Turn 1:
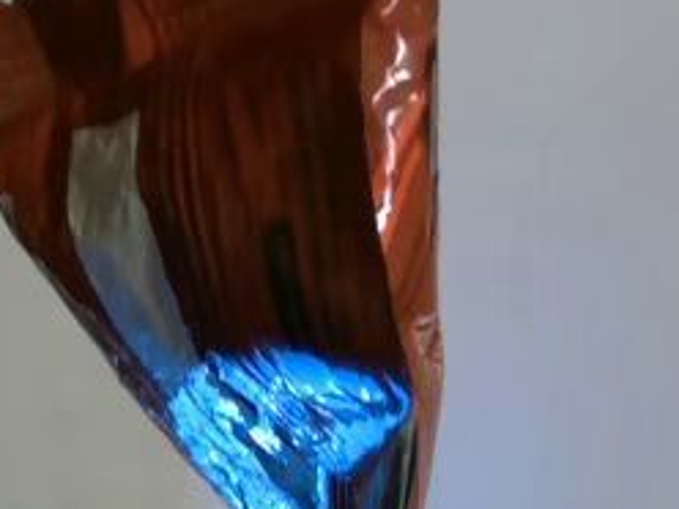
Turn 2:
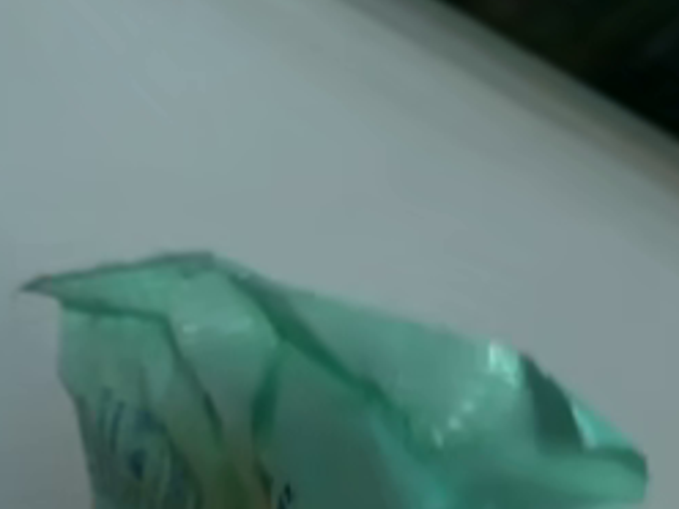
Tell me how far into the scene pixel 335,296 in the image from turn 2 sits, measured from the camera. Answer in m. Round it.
about 0.40 meters
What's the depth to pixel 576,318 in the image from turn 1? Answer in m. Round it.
about 0.22 meters
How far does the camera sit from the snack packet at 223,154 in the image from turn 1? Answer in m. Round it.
about 0.07 meters
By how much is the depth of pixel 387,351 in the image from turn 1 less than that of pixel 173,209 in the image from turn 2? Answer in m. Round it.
0.31 meters
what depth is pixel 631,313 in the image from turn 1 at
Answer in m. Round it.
about 0.22 meters
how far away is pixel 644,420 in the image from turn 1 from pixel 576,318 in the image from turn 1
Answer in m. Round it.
about 0.03 meters
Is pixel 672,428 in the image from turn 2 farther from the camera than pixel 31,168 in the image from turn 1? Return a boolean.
true
